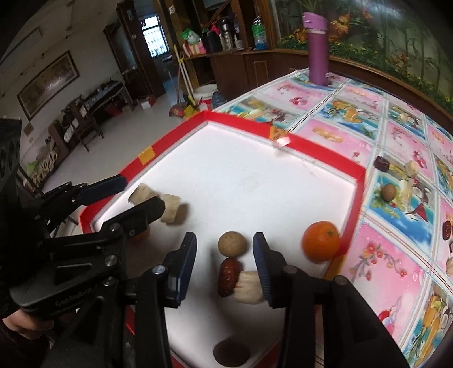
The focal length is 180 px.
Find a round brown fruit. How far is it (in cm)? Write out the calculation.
Pixel: (231, 243)
Edges: (233, 231), (233, 258)
Size in the image = 258 - 231 = 27 px
True size ≈ 2.2 cm
Distance from the camera = focal length * true size / size in the image = 180 * 2.2 / 27 = 14.7 cm
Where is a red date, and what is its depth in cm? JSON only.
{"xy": [228, 277], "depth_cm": 12.2}
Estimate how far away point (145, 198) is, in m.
0.17
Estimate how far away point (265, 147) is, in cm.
22.8
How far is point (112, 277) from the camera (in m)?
0.07
